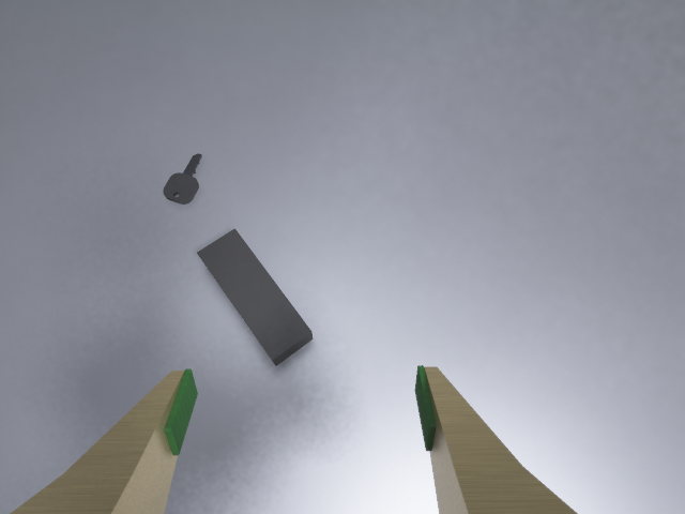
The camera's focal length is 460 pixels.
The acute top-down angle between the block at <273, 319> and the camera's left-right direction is 53 deg.
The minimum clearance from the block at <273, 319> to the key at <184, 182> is 4.5 centimetres.
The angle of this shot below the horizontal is 68 deg.
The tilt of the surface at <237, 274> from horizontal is 0 deg.
